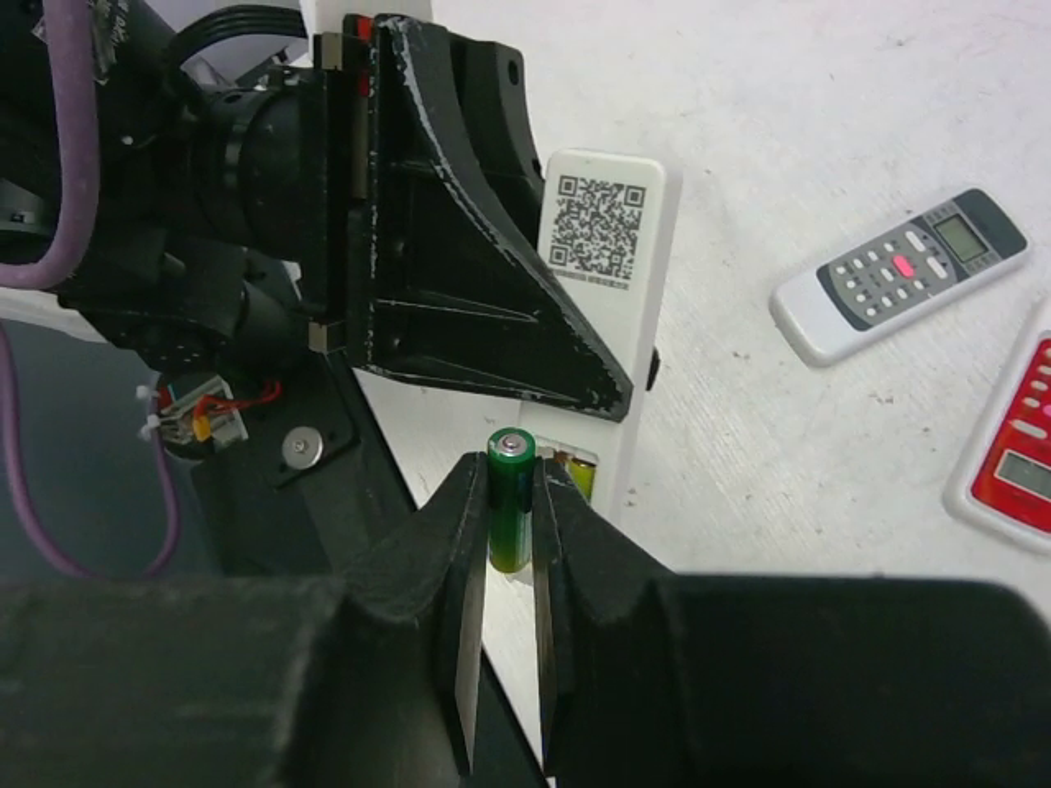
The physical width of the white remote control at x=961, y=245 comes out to 52 millimetres.
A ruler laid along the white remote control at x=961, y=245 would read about 133 millimetres.
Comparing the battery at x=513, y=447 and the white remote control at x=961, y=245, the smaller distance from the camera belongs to the battery.
